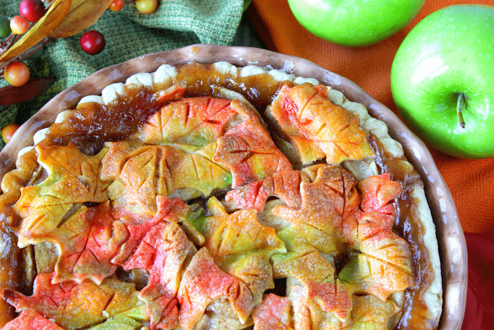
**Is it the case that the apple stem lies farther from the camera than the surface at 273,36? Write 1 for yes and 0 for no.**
0

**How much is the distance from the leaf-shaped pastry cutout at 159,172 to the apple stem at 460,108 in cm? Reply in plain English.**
Somewhere around 16 cm.

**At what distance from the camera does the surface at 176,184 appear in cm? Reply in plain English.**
The surface at 176,184 sits about 24 cm away.

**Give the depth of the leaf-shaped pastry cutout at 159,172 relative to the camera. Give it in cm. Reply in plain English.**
The depth is 24 cm.

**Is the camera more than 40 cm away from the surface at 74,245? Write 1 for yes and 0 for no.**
0

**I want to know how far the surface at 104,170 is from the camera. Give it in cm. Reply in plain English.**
I'd say 24 cm.

